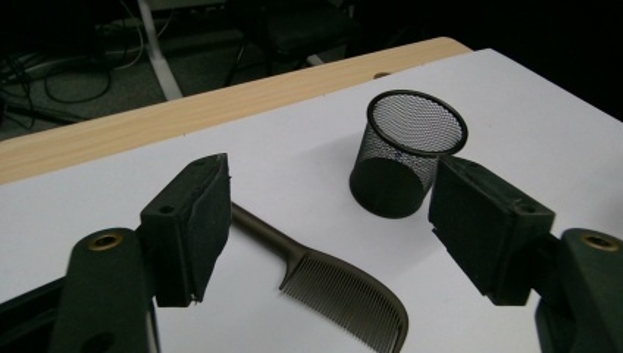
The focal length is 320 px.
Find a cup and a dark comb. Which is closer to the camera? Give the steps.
Cup: at (416, 128), depth: about 33.3 cm
Dark comb: at (325, 283), depth: about 27.2 cm
Compare the depths: 27.2 < 33.3
Closer: dark comb
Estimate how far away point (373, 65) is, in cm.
56.8
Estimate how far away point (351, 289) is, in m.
0.271
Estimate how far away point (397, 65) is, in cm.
57.6
